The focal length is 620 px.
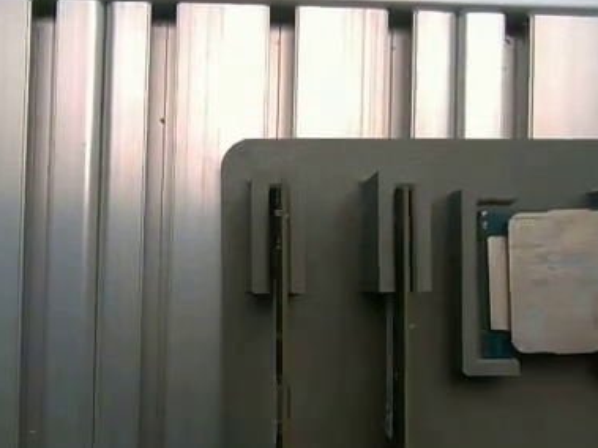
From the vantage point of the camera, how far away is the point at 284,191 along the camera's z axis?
17.8 cm

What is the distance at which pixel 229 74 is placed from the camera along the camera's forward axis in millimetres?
212

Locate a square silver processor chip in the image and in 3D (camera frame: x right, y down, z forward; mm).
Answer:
(565, 283), at (80, 18, 194)

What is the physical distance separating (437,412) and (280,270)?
72mm

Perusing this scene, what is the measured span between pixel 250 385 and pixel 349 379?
0.105 ft

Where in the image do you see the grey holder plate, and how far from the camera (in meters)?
(341, 409), 0.196 meters

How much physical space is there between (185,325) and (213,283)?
17 mm

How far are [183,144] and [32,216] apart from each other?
56 millimetres

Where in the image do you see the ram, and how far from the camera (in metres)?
[283,347], 0.186 metres

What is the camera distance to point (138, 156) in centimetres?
20.6

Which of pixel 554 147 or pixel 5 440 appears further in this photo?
pixel 554 147

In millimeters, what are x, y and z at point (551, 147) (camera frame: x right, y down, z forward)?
(82, -24, 213)

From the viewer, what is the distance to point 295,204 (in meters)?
0.180

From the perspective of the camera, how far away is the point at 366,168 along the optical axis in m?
0.206

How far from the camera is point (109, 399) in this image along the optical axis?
196 millimetres

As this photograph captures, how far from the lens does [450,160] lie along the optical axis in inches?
8.20

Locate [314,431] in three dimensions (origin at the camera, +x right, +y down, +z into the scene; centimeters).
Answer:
(0.5, 6.6, 19.5)

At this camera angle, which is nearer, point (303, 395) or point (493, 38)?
point (303, 395)

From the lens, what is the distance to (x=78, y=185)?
0.203 metres
